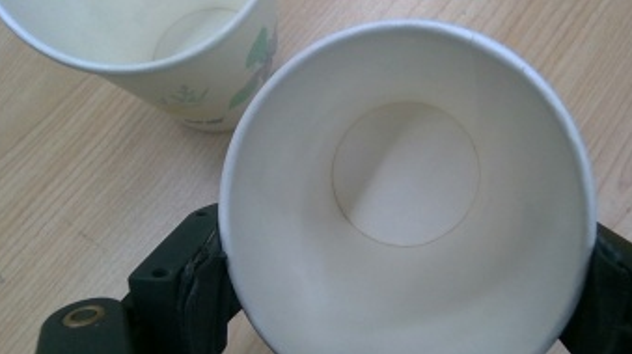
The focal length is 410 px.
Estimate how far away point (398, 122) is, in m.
0.13
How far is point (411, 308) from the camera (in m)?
0.10
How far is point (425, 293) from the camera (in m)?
0.11
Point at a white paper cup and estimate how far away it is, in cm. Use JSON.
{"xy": [407, 213], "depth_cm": 13.9}
